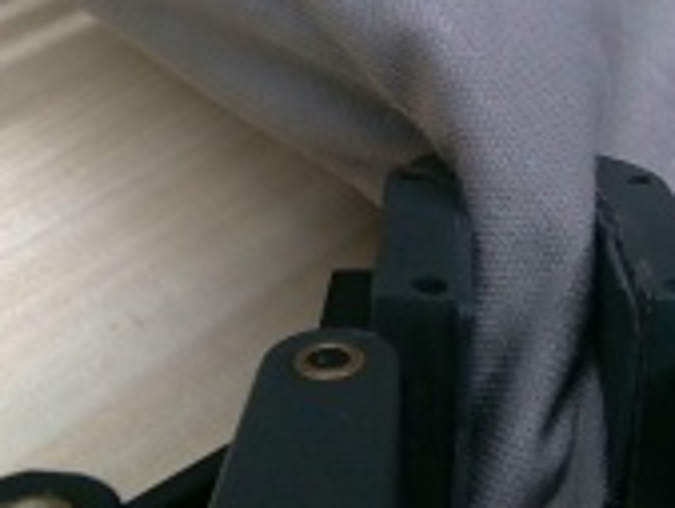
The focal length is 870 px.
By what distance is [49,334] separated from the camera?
0.503ft

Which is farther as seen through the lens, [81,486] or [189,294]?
[189,294]

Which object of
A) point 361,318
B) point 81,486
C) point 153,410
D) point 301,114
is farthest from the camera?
point 153,410

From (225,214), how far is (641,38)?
80 millimetres

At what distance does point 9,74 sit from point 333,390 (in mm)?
128

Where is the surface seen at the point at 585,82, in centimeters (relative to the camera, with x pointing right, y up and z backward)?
(2.9, 2.0, -9.9)

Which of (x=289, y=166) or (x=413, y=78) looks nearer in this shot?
(x=413, y=78)

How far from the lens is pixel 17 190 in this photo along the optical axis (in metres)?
0.163

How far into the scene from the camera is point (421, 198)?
0.094m

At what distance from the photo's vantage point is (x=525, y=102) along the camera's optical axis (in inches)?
3.58

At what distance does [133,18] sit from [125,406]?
0.214 feet

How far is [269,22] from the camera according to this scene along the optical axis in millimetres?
100

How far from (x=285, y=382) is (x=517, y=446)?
0.095 feet

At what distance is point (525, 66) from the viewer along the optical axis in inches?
3.63

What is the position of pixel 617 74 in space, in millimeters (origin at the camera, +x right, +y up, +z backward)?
(40, 26, -119)

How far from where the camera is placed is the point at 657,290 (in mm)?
74

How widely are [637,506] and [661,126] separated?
6.6cm

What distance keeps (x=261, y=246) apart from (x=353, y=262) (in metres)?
0.017

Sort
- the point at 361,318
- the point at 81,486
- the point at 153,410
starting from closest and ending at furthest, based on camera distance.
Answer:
the point at 81,486, the point at 361,318, the point at 153,410

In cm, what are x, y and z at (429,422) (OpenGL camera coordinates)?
(0.9, -1.5, -8.1)

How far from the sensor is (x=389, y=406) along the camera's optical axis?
0.216 ft

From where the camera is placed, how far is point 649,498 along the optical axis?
7.8 cm

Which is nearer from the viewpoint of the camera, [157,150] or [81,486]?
[81,486]
